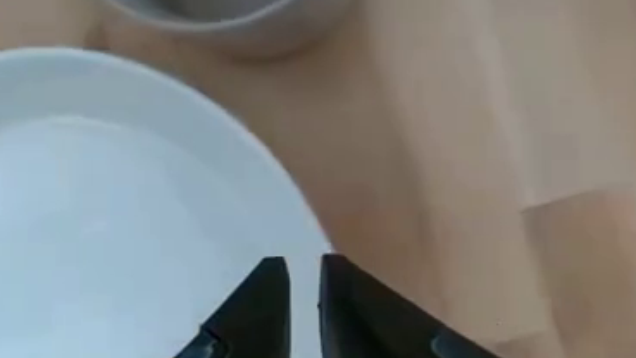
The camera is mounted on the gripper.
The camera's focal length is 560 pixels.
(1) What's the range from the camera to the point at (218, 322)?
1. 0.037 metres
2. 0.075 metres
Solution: 2
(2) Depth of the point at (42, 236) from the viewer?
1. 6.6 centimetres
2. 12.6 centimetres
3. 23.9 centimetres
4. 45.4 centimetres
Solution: 3
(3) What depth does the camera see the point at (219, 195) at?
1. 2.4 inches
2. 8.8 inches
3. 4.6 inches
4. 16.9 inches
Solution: 2
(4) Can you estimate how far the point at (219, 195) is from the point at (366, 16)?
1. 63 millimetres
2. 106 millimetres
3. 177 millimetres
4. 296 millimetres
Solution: 2
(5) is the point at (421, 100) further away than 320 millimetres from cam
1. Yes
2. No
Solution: 2
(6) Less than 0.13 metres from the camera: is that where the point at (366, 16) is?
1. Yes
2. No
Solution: 2
